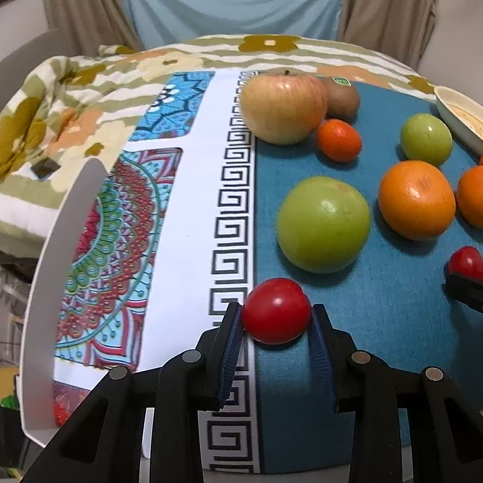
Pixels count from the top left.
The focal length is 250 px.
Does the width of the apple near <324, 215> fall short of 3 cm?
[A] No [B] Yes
A

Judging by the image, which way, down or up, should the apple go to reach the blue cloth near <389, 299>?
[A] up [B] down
B

